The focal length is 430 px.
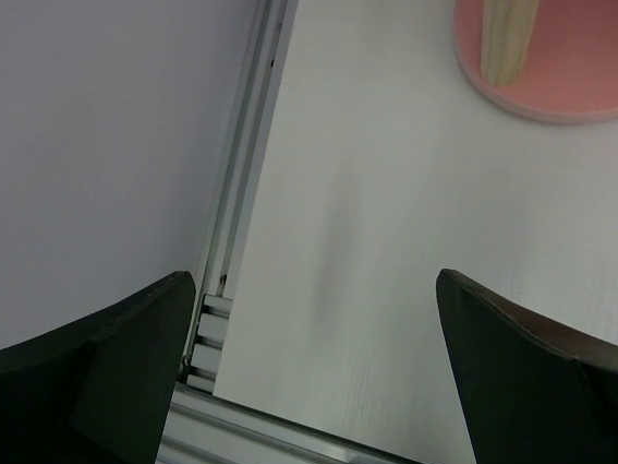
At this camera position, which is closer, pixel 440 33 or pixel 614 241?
pixel 614 241

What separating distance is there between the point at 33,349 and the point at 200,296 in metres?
0.36

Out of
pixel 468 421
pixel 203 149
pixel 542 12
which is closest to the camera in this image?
pixel 468 421

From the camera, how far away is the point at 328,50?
405 mm

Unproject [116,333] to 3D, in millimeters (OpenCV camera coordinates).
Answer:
(-43, 22, 94)

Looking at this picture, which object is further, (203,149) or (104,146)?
(203,149)

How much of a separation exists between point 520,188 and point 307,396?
0.770ft

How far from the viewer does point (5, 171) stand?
27.0 cm

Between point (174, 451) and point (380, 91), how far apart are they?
37.1cm

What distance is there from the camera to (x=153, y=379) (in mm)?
114

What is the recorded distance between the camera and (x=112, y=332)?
93 millimetres

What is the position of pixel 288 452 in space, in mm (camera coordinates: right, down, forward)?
(-17, 179, 347)

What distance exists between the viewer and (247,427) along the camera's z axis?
0.36 m

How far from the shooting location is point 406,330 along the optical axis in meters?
0.33

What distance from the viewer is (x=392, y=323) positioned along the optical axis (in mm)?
336

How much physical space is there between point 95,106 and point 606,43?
377mm

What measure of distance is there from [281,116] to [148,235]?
16.8cm

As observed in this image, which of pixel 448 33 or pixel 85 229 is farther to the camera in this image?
pixel 448 33

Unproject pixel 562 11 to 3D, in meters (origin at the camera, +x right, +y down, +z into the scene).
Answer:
(0.189, -0.164, 0.310)

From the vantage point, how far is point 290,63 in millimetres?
418

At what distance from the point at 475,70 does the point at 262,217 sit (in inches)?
8.58

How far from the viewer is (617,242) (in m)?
0.29

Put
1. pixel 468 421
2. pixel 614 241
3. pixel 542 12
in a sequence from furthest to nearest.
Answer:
pixel 542 12, pixel 614 241, pixel 468 421
